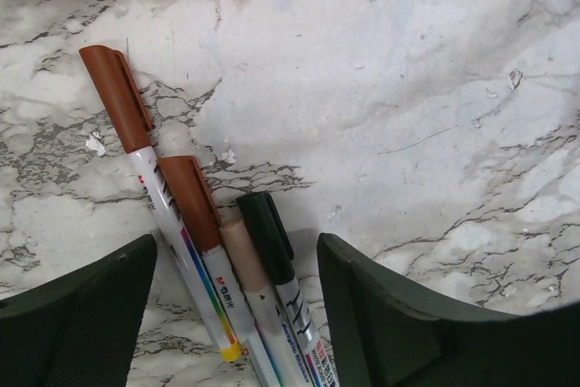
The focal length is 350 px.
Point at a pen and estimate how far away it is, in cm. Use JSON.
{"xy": [103, 60], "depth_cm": 13.1}
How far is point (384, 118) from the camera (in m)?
0.152
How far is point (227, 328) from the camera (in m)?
0.153
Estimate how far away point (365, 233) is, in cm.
16.0
